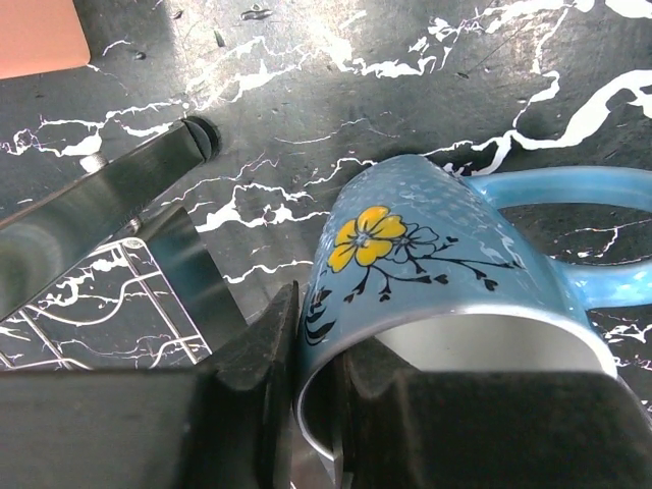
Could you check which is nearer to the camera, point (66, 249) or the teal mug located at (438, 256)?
Closer: the teal mug located at (438, 256)

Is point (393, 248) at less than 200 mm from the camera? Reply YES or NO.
YES

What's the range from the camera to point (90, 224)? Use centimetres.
Around 12.1 cm.

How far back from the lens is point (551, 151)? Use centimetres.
It's roughly 16.8 cm from the lens.

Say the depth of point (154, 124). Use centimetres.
It's about 19.3 cm away.

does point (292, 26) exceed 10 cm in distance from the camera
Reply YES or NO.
YES

